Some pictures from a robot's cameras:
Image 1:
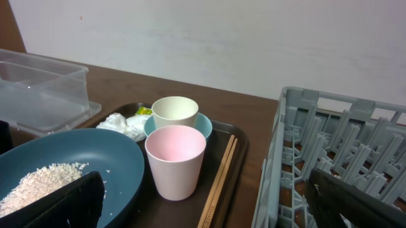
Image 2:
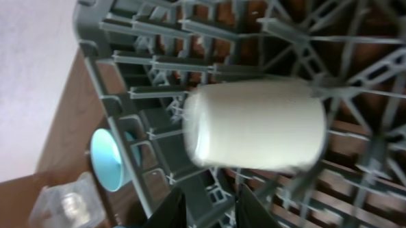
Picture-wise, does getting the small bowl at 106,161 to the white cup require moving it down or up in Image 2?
up
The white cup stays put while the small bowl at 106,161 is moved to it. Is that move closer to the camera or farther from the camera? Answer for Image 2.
closer
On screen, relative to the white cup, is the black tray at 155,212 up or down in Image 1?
down
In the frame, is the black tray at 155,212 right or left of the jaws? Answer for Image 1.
left
